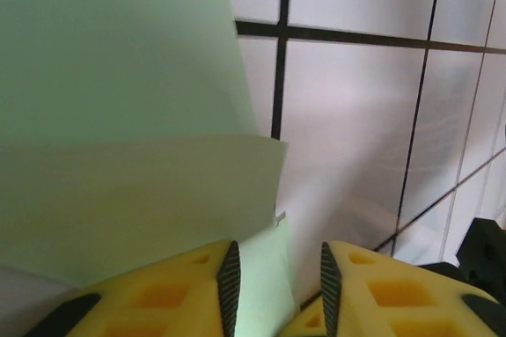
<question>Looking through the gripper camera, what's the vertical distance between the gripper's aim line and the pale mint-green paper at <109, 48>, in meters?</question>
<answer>0.058 up</answer>
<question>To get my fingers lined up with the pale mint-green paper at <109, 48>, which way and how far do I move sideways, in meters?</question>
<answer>0.031 to the left</answer>
